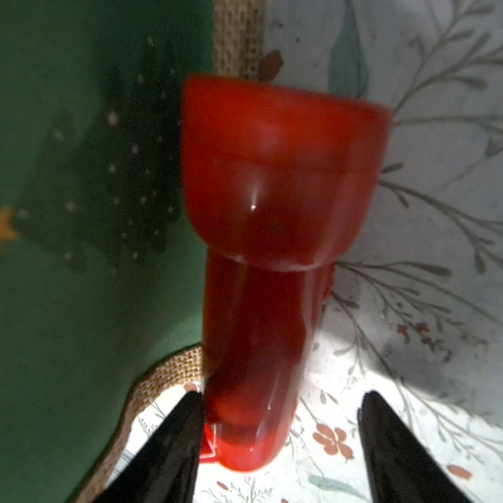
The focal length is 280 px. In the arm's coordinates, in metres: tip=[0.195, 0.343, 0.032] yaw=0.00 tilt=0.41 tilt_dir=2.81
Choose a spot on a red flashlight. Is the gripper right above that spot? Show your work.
Red flashlight: pixel (279, 196)
Going straight down, the gripper lands at: (287, 407)
Error right in the picture ≈ 0.006 m, after correcting for the viewing angle (in raw pixels, the point is left of the landing spot)
Error up in the picture ≈ 0.069 m
Picture right, in the arm's axes = (cos(yaw), sin(yaw)) = (cos(0.00), sin(0.00)) = (1.000, 0.000)
Picture up, in the arm's axes = (-sin(yaw), cos(yaw)) = (0.000, 1.000)
Move = error right · picture right + error up · picture up = 0.006 · (1.000, 0.000) + 0.069 · (0.000, 1.000) = (0.006, 0.069) m
New position = tip + move = (0.195, 0.343) + (0.006, 0.069) = (0.201, 0.412) m
Distance to move = √(0.006² + 0.069²) = 0.069 m
Lined up (within 0.02 m)? 0.069 ≥ 0.02, so no
